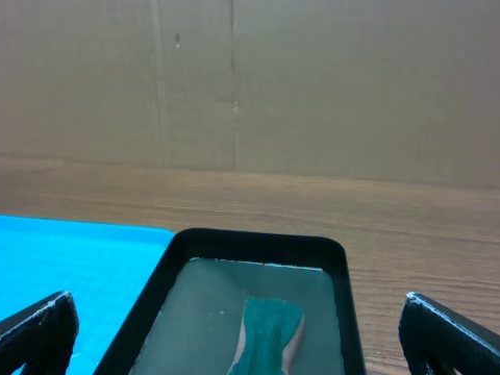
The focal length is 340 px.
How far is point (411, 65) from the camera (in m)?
0.523
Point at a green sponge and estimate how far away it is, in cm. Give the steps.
Location: (273, 318)
Edges: (240, 333), (297, 347)
Size in the image = √((297 - 240)² + (347 - 333)²) = 59 px
Actual size ≈ 4.7 cm
Depth = focal length × actual size / size in the image = 340 × 4.7 / 59 = 27.1 cm
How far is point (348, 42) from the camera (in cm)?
53.0
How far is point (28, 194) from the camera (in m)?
0.590
